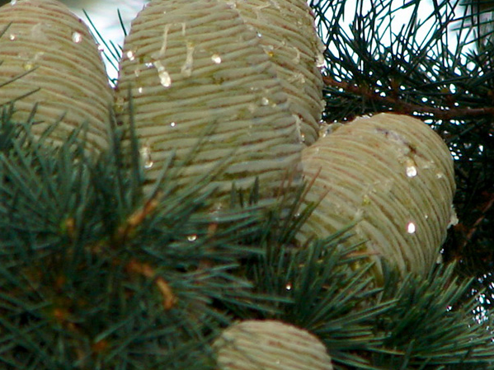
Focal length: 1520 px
Going straight from the spot at (446, 341) to the pale green cone at (205, 99) covers 4.2 inches.
From where the picture was taken, the spot at (249, 161) is about 18.1 inches away.
Seen from the camera, the pale green cone at (205, 99) lies at a depth of 18.3 inches.
The spot at (135, 293) lies at roughly 15.7 inches from the camera.
The camera's distance to the spot at (446, 341) comes out to 18.5 inches.
Going straight from the spot at (109, 203) to the spot at (249, 161) covers 2.9 inches.
The depth of the spot at (109, 203) is 15.7 inches.
